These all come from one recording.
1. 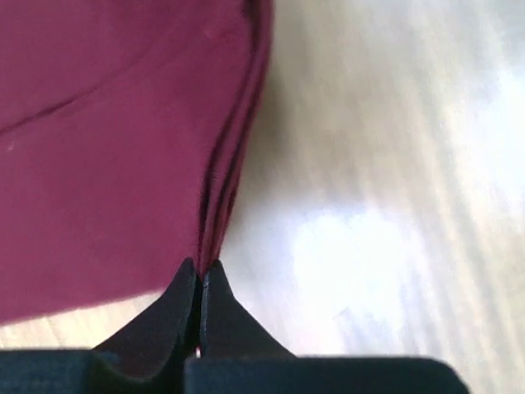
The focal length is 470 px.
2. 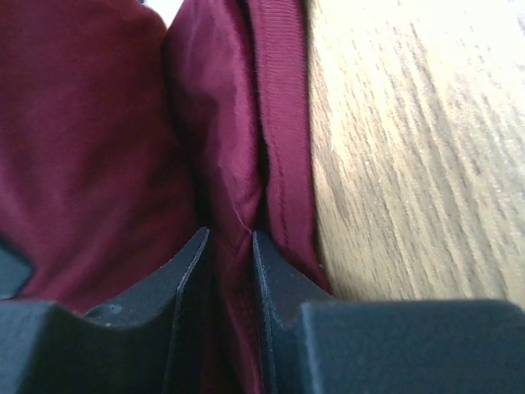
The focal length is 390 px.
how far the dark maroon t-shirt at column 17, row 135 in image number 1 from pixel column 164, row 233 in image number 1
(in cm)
10.9 centimeters
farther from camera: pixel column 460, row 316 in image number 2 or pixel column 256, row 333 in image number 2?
pixel column 256, row 333 in image number 2
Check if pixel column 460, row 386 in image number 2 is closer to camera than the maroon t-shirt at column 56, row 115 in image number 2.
yes
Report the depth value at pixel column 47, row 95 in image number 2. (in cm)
12.5 centimeters
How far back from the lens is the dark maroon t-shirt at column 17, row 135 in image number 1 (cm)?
27.0 centimeters
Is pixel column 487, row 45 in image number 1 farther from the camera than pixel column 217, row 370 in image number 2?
yes
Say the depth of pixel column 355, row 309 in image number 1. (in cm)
25.5 centimeters
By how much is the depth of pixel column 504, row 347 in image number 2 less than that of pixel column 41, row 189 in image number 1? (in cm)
24.3 centimeters
